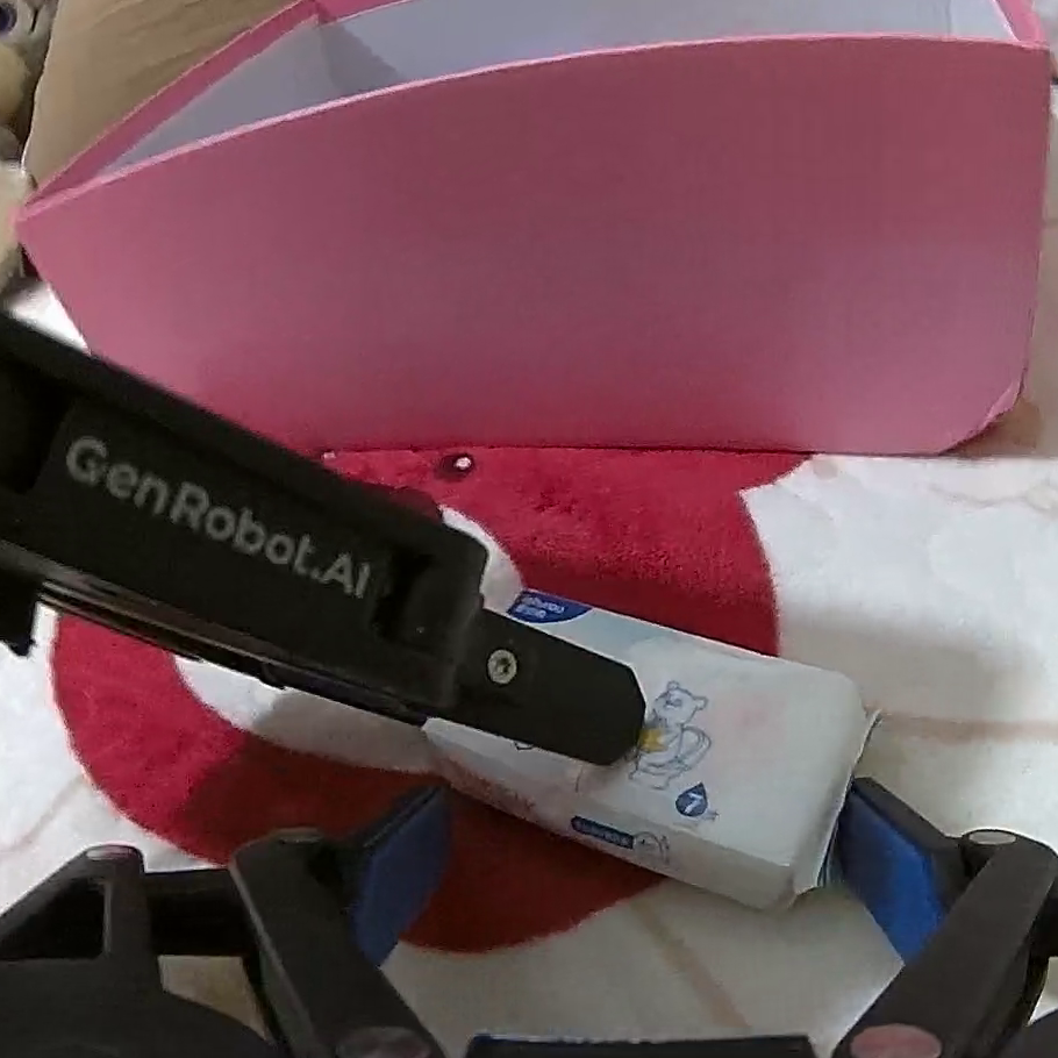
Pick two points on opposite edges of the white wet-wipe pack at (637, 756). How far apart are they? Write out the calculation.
Real size ≈ 4.0 cm
Endpoints: (604, 852), (681, 634)
Size in the image = √((681 − 604)² + (852 − 634)²) = 231 px
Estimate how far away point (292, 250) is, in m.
0.193
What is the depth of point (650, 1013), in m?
0.134
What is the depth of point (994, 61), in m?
0.124
